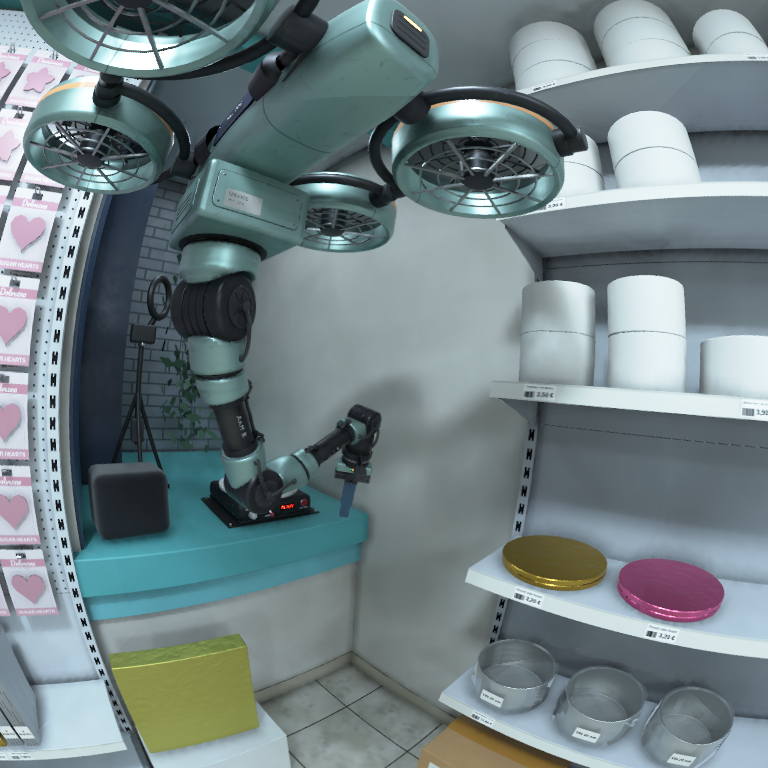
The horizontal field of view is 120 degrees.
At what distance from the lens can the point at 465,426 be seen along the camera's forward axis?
109.4cm

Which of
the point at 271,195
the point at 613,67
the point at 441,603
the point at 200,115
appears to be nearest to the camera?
the point at 271,195

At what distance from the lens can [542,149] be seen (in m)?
0.344

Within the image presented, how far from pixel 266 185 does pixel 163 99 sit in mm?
1403

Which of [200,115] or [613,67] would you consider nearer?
[613,67]

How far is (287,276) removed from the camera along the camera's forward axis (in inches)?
74.92

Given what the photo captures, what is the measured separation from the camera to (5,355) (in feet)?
1.574

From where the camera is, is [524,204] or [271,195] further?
[524,204]

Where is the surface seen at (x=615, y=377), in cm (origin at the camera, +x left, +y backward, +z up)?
(-41.0, -56.1, 1.2)

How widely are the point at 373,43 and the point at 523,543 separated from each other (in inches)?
36.74

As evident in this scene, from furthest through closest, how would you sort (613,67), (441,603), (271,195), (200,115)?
1. (200,115)
2. (441,603)
3. (613,67)
4. (271,195)

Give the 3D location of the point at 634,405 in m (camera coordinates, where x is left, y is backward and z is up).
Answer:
(-0.408, -0.501, -0.035)

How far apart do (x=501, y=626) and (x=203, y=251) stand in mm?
1155

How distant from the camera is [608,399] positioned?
535mm

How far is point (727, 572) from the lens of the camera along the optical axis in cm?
49.1

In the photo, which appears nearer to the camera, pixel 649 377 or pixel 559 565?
pixel 649 377

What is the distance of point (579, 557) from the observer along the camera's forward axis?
678 millimetres

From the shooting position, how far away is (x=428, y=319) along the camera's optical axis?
47.88 inches

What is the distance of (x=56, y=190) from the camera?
54.1 cm

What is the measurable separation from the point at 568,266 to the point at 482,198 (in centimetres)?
47.2

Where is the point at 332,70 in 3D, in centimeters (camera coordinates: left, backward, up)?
(4.5, -23.7, 27.5)

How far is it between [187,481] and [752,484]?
6.376 ft

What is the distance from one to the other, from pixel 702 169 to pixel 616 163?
1.038 ft
